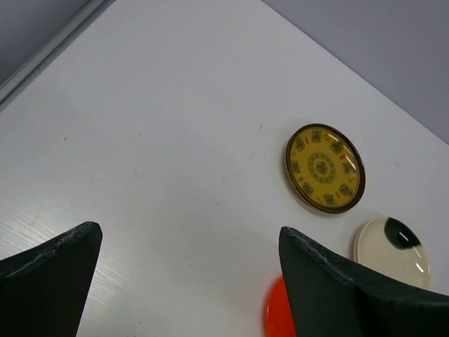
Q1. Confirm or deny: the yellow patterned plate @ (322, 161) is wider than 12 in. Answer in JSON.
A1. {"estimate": false}

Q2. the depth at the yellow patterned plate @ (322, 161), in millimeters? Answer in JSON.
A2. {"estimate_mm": 539}

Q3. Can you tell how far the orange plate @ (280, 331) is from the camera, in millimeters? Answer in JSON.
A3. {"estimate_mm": 423}

